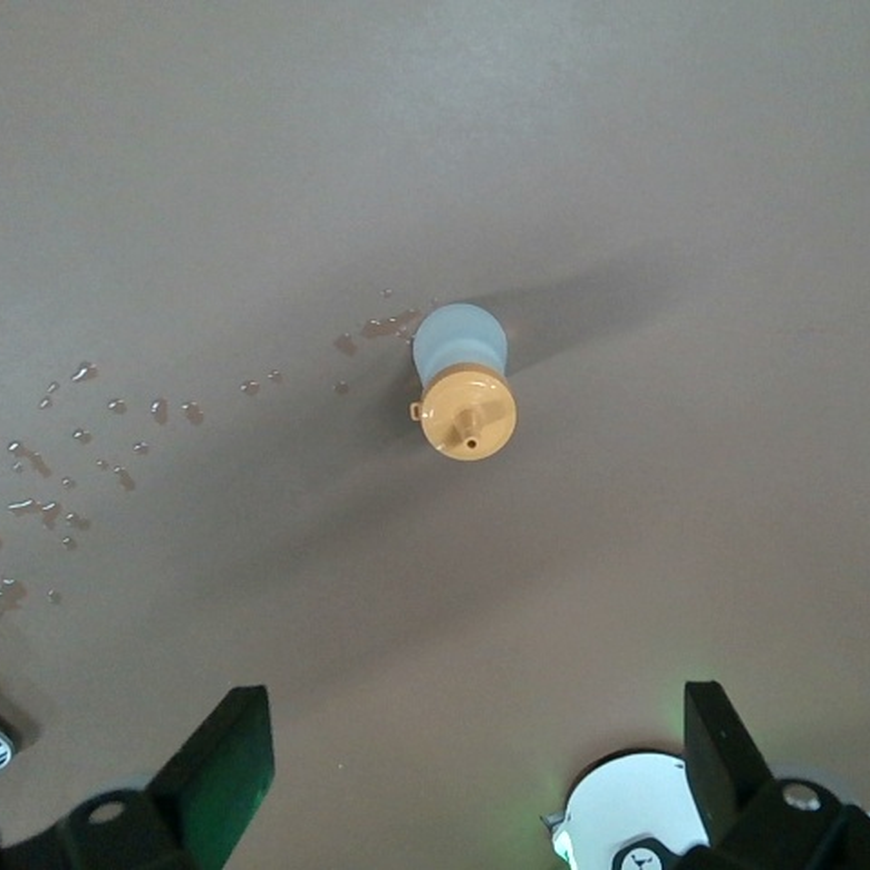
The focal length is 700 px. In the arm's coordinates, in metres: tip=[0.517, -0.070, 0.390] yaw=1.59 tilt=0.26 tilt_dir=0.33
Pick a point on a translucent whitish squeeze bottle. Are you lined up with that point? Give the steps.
Translucent whitish squeeze bottle: at (468, 412)
Going straight down, the gripper lands at: (465, 392)
Error right in the picture ≈ 0.002 m
Error up in the picture ≈ -0.011 m
Picture right, in the arm's axes = (cos(yaw), sin(yaw)) = (cos(1.59), sin(1.59)) = (-0.019, 1.000)
Picture up, in the arm's axes = (-sin(yaw), cos(yaw)) = (-1.000, -0.019)
Move = error right × picture right + error up × picture up = 0.002 × (-0.019, 1.000) + (-0.011) × (-1.000, -0.019) = (0.011, 0.002) m
Target = tip + move = (0.517, -0.070) + (0.011, 0.002) = (0.528, -0.068) m
Distance to move = √(0.011² + 0.002²) = 0.011 m
Lined up (within 0.02 m)? 0.011 < 0.02, so yes
